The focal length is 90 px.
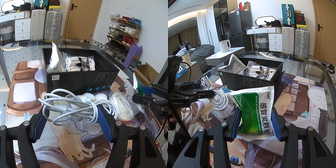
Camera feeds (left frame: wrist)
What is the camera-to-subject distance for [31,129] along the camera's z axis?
0.062 meters

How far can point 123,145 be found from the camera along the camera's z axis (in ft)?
0.160

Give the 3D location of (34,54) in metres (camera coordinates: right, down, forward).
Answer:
(-0.212, -0.131, 0.321)

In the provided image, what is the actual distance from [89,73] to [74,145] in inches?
5.41

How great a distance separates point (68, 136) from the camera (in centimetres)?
13.5

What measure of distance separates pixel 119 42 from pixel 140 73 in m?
0.786

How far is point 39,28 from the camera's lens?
4.431ft

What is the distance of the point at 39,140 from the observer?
0.365ft

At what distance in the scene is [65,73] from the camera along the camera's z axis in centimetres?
14.6

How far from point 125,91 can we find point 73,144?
239mm

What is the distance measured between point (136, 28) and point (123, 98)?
154.3 cm

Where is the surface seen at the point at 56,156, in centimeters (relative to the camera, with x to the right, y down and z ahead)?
(-3.9, 11.6, 10.0)

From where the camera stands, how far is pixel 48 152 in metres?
0.101

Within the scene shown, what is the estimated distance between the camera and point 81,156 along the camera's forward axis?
0.111m

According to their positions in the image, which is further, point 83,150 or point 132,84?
point 132,84

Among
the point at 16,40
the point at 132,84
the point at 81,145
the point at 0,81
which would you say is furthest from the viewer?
the point at 16,40

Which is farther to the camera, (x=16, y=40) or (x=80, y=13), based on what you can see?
(x=80, y=13)

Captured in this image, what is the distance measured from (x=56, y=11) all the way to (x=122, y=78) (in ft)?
5.937

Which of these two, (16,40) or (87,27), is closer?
(16,40)

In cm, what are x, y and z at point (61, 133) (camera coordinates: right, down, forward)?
(-3.7, 8.8, 13.5)

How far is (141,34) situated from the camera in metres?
1.209

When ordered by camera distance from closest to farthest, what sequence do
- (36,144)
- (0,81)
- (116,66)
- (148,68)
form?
(36,144) < (116,66) < (0,81) < (148,68)

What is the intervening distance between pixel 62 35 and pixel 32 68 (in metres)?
2.336
